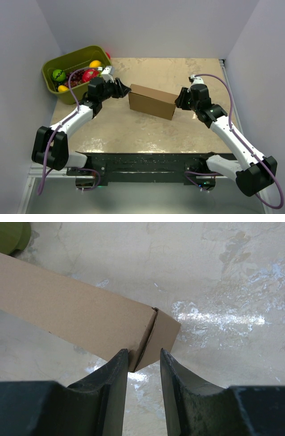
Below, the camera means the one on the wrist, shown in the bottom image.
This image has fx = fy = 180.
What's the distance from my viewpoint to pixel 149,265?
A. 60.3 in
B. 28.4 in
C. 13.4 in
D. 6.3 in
C.
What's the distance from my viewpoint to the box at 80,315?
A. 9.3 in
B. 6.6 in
B.
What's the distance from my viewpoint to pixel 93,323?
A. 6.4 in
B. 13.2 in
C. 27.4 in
A.
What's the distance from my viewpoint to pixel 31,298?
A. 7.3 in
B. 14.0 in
A.
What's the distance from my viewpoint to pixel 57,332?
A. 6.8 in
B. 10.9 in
A.
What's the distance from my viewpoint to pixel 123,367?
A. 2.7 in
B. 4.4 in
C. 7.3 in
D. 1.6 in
B.
